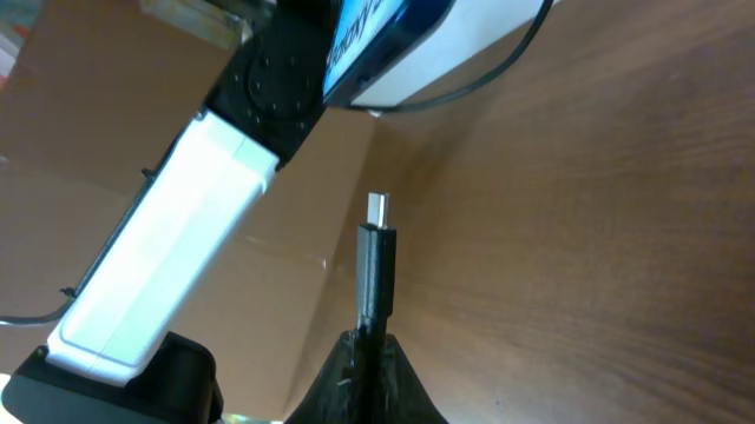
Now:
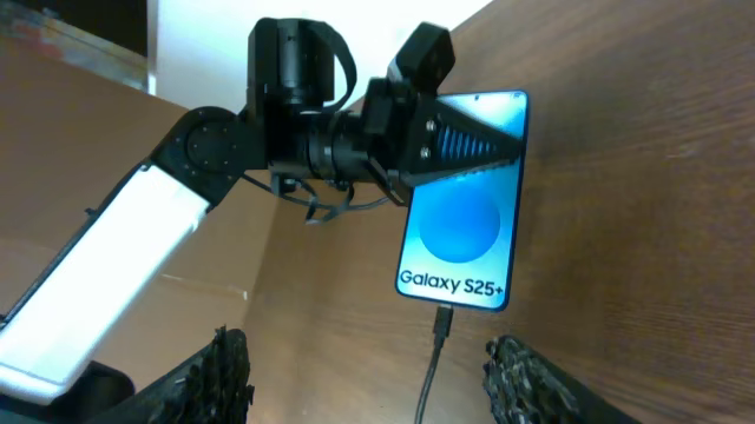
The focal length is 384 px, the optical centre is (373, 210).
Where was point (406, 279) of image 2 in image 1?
moved
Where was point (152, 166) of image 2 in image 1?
moved
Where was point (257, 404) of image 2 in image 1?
hidden
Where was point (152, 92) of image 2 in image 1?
hidden
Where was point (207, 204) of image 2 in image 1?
moved
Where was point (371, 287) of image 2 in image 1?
[482, 270]
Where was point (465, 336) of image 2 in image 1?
[627, 341]
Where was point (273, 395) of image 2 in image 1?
hidden
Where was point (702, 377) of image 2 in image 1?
out of view
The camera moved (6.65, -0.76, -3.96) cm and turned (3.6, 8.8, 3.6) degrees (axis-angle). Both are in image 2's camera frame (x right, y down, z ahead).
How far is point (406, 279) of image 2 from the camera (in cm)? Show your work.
Same point in image 1: it moved, so can't triangulate
Depth ~ 26.4 cm
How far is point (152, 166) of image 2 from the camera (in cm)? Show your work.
Same point in image 1: it moved, so can't triangulate
Depth ~ 26.9 cm
